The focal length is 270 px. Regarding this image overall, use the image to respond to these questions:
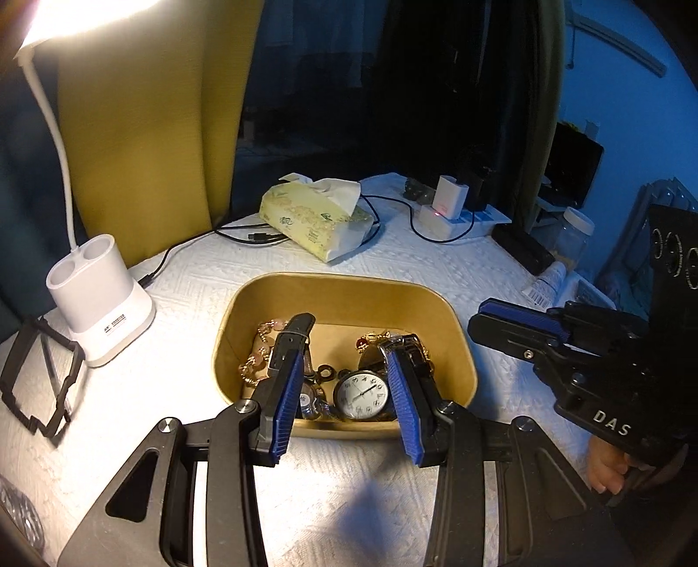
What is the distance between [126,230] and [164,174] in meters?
0.080

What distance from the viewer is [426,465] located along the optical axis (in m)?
0.063

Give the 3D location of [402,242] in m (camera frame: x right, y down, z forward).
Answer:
(0.077, -0.058, 0.363)

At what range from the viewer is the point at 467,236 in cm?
39.7

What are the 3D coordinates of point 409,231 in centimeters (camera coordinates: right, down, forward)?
(9.4, -7.9, 38.9)

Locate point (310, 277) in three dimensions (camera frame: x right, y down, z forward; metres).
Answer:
(-0.027, -0.005, 0.204)

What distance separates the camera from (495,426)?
6.9 cm

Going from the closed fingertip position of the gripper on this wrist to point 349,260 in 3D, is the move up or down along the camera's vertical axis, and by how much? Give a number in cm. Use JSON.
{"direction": "up", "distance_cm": 6.4}

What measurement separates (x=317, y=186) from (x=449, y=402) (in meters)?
0.279

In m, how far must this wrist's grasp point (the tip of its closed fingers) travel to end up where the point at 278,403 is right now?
0.055

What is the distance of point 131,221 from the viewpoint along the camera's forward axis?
0.753 feet

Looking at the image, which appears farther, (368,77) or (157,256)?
(368,77)

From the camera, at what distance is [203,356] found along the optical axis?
0.196 metres

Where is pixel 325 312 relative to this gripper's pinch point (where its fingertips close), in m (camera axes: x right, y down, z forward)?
(-0.017, -0.012, 0.094)

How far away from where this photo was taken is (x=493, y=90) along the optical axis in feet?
2.065

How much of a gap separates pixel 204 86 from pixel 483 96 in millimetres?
887

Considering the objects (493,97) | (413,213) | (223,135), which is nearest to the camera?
(223,135)

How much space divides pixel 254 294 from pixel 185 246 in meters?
0.184

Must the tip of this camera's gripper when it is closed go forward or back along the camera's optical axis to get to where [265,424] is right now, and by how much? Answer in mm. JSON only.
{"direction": "back", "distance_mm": 59}

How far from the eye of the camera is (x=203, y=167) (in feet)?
0.860

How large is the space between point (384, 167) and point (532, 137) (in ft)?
1.829

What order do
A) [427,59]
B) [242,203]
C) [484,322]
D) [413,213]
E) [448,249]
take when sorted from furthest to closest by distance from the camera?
[427,59], [413,213], [242,203], [448,249], [484,322]

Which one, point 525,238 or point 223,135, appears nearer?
point 223,135

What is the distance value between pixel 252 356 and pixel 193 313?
91mm

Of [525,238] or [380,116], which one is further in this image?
[380,116]

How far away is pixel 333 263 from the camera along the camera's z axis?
0.311 meters

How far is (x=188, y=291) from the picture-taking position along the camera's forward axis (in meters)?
0.247
